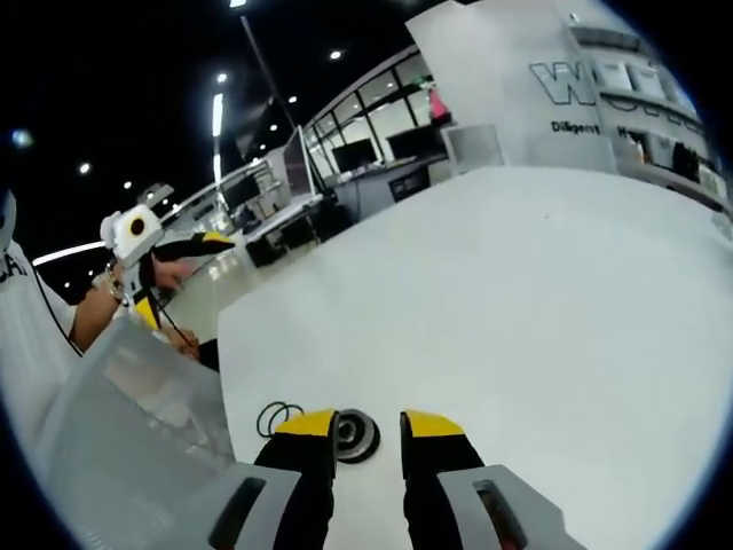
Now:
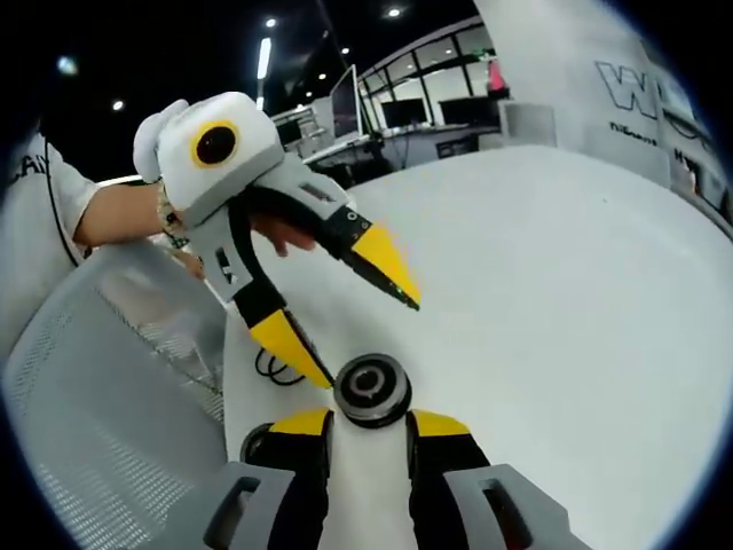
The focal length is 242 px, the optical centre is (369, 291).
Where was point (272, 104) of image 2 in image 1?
[228, 161]
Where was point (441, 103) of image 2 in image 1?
[388, 139]
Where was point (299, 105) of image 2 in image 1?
[254, 159]
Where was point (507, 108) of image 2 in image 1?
[451, 135]
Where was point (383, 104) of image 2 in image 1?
[333, 150]
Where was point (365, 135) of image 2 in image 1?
[318, 195]
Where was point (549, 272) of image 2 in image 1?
[489, 310]
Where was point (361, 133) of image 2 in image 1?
[314, 193]
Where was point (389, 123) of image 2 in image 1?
[342, 168]
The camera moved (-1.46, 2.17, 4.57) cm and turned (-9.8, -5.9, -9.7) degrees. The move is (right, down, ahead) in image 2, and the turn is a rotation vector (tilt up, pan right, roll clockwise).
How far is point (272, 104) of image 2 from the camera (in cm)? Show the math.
In image 1: (228, 161)
Lens distortion: too large to triangulate
Depth by eye ≈ 348.3 cm
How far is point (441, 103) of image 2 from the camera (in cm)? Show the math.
In image 1: (388, 139)
Lens distortion: too large to triangulate
Depth by eye ≈ 241.8 cm
